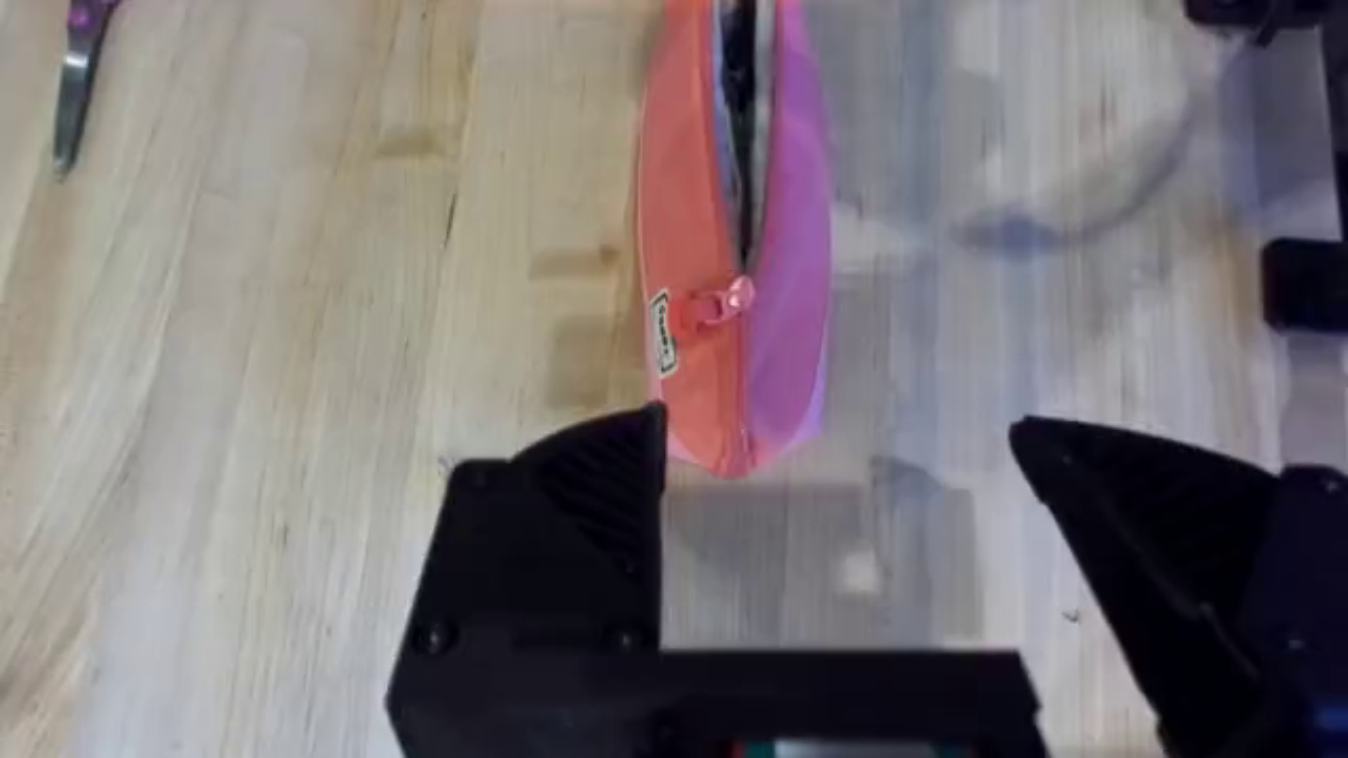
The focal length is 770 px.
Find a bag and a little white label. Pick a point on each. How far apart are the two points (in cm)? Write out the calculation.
Bag: at (731, 161), depth ≈ 30.7 cm
Little white label: at (666, 350), depth ≈ 32.2 cm
Gap in the image plane ≈ 7.9 cm
Depth gap = 32.2 - 30.7 = 1.5 cm
Straight-line distance = sqrt(gap in the image plane^2 + depth gap^2) = sqrt(7.9^2 + 1.5^2) = 8.0 cm
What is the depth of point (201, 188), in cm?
40.8
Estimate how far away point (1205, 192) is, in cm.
39.2
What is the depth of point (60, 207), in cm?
40.8
